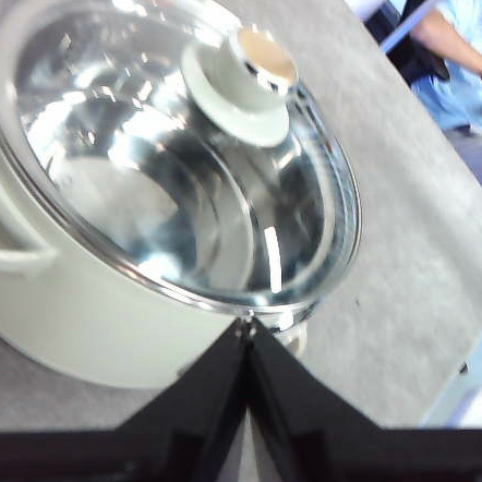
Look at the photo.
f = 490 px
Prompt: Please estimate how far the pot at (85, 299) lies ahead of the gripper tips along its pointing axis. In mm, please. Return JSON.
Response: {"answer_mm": 84}

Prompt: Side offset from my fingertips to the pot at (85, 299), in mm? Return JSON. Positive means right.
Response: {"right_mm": -72}

